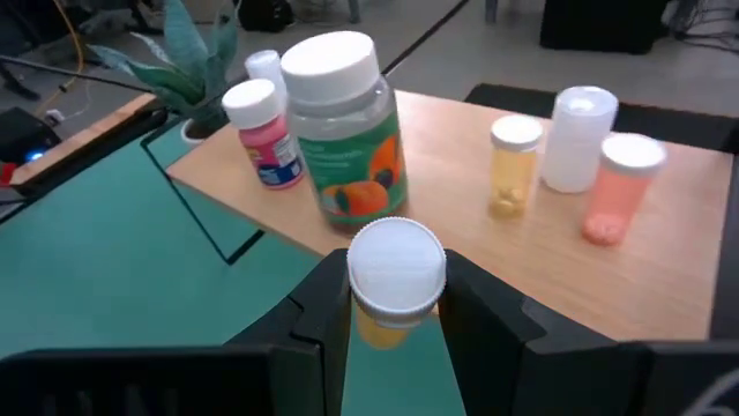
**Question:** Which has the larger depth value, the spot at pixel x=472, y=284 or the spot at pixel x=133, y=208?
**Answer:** The spot at pixel x=133, y=208

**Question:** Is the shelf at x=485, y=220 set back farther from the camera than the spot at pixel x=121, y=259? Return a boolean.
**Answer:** False

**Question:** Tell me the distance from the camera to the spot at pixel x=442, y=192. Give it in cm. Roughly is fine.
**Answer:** Approx. 25 cm

